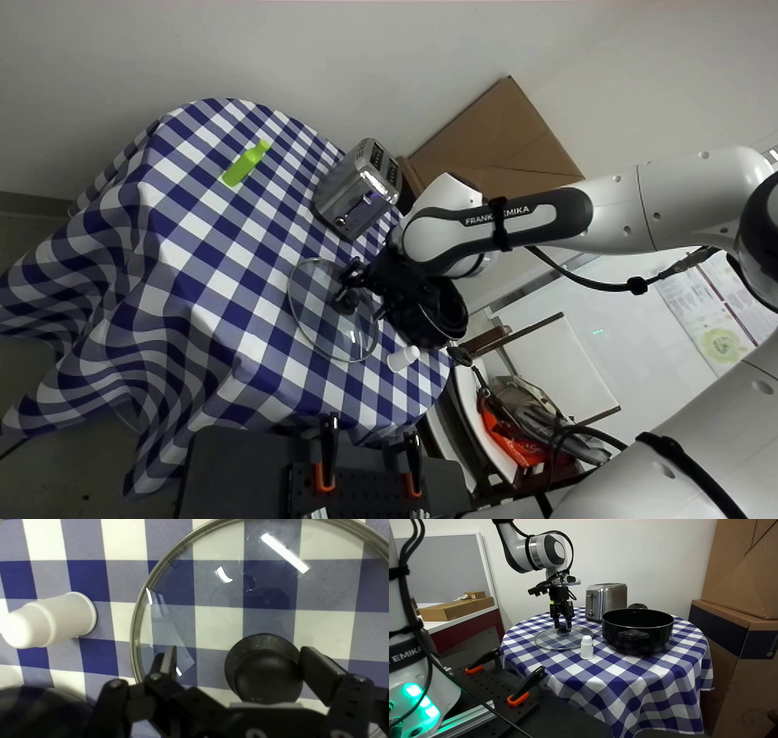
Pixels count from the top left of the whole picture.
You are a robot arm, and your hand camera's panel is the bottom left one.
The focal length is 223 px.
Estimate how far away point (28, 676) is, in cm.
27.6
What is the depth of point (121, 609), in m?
0.23
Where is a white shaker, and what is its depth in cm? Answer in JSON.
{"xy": [51, 621], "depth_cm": 18.8}
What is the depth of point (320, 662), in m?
0.13
